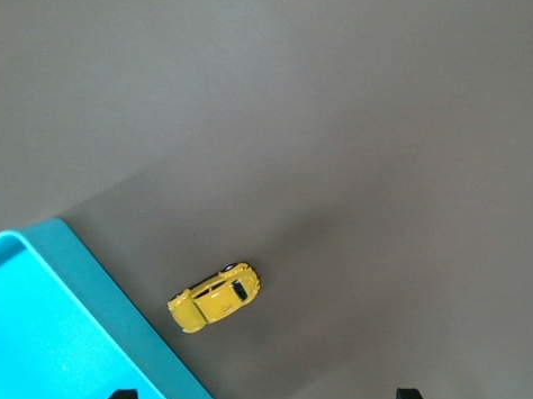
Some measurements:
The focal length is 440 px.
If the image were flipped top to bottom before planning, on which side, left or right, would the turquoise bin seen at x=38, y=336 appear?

left

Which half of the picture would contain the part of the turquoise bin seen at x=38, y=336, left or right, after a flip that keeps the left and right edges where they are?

left

